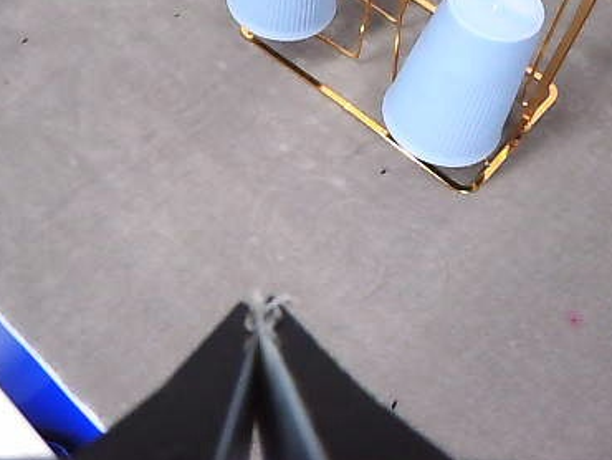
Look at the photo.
Operator: how far is it point x=55, y=351 to point x=399, y=421
I need it in metres.
Robot: Approximately 0.406 meters.
Operator: Compute the depth of point x=495, y=131 in camera coordinates. I need it in metres.
Robot: Approximately 0.477 meters.
Operator: depth of point x=270, y=369
I need it in metres.
Robot: Approximately 0.109 meters.
Operator: what is distance of point x=86, y=457 to the camera
I need it in metres.
Robot: Approximately 0.080 meters.
Operator: How far is it from point x=270, y=369 over to point x=495, y=131 in metres?
Robot: Approximately 0.398 meters.
